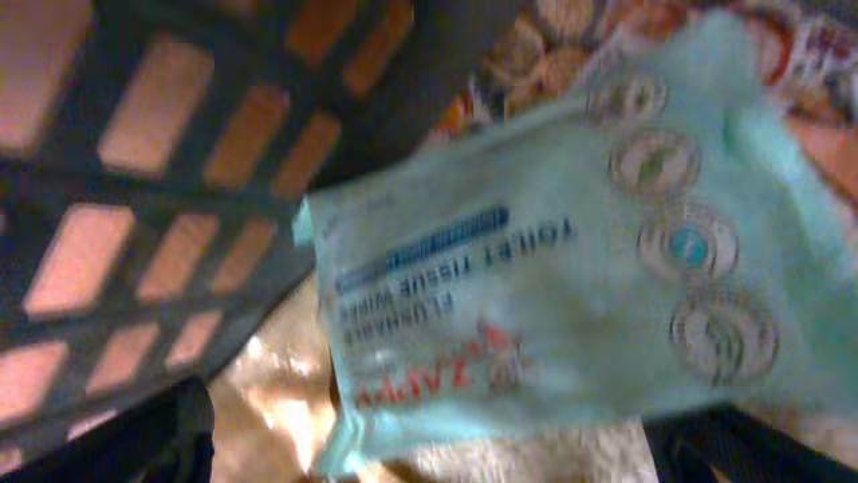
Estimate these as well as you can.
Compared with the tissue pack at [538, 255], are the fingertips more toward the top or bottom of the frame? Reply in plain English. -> The fingertips are closer to the bottom edge than the tissue pack at [538, 255].
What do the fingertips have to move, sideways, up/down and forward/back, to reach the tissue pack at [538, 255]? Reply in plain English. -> Move 21 mm right, 35 mm up and 0 mm forward.
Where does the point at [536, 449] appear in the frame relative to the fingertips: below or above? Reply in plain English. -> In the frame, the point at [536, 449] is below the fingertips.
